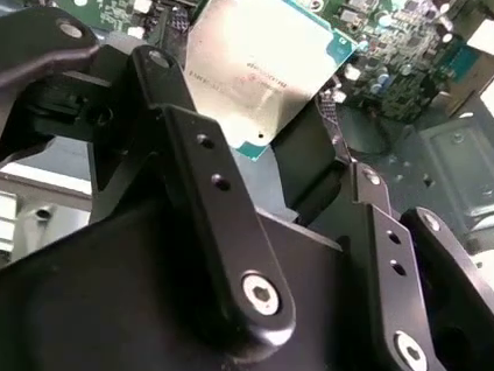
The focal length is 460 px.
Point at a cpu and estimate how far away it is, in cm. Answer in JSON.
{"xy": [258, 57], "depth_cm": 14.6}
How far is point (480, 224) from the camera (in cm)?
24.0
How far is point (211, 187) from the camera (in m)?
0.081
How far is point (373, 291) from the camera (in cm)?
8.4
